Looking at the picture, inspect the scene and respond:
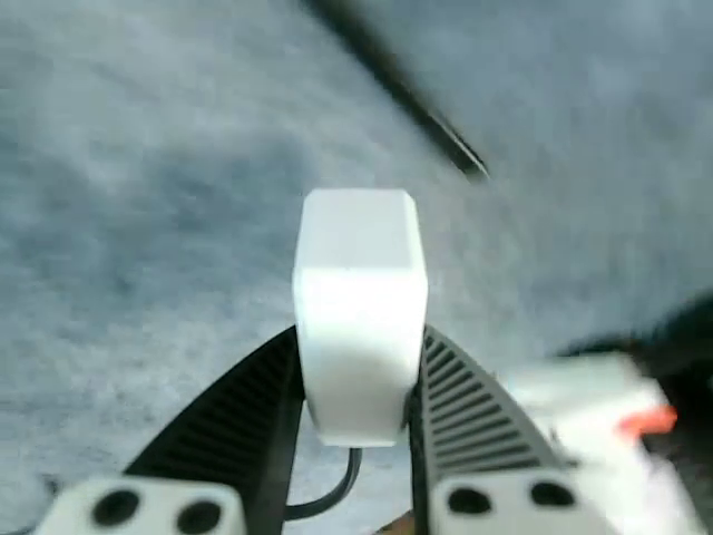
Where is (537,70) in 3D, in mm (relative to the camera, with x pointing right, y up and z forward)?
(52, 57, 145)

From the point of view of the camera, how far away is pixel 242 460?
87 millimetres

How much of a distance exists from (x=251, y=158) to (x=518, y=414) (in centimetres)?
9.0

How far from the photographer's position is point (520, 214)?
17.4 cm

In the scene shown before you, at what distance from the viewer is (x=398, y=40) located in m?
0.127

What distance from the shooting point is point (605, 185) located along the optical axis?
18.0cm

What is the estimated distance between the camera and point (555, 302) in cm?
21.3

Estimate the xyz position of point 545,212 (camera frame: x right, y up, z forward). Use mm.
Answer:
(66, 20, 177)

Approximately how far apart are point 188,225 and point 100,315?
3.9cm

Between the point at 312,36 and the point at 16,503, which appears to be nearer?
the point at 312,36

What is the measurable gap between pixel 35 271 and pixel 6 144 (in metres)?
0.036

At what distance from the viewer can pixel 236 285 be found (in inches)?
6.16

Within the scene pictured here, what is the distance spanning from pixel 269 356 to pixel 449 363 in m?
0.040

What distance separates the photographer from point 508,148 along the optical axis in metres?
0.157

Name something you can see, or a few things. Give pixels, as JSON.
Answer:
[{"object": "white corded socket block", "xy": [359, 290]}]

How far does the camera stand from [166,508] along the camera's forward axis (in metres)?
0.072

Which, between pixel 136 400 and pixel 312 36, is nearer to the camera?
pixel 312 36

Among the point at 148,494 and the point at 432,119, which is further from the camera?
the point at 432,119
